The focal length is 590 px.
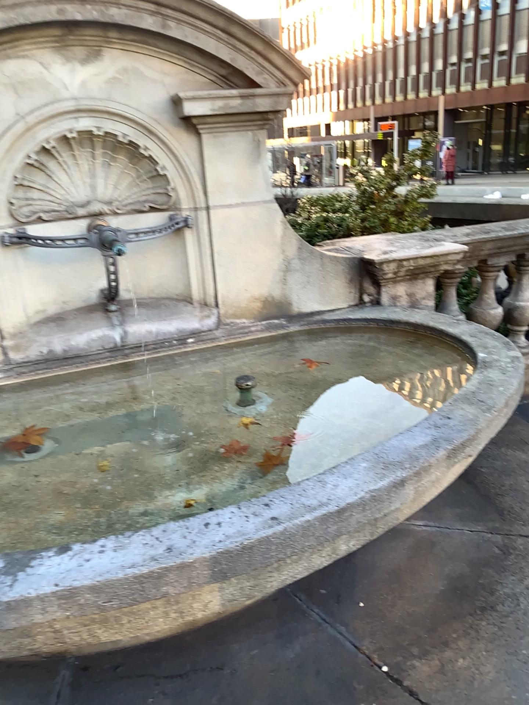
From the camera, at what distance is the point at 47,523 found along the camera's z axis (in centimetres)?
143

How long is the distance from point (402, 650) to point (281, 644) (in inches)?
15.7

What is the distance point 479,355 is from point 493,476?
83 centimetres

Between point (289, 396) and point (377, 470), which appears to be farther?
point (289, 396)

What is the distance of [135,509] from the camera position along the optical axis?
4.83ft

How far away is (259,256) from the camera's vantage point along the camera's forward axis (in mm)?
2688

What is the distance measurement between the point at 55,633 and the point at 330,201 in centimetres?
379

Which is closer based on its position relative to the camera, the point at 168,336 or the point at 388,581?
the point at 388,581

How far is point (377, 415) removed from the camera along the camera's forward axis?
1.84 metres

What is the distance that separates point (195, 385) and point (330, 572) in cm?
98

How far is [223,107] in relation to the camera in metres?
2.34

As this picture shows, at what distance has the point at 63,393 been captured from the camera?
2541mm

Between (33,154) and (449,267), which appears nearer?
(33,154)

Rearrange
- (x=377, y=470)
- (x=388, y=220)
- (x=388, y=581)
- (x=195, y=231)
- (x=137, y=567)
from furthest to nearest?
(x=388, y=220) > (x=195, y=231) > (x=388, y=581) > (x=377, y=470) > (x=137, y=567)

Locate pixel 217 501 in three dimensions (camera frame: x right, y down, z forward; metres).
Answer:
(-0.11, 0.39, 1.47)

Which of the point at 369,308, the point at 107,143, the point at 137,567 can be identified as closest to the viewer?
the point at 137,567

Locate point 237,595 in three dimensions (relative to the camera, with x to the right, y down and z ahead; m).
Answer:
(-0.06, 0.61, 1.43)

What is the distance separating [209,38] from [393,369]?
1.72 m

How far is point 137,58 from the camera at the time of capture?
228cm

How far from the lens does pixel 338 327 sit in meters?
2.87

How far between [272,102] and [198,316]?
3.19 ft

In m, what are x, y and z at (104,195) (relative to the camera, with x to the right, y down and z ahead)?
(-0.68, -0.64, 2.50)

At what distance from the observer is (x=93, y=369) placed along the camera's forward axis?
2.56 meters
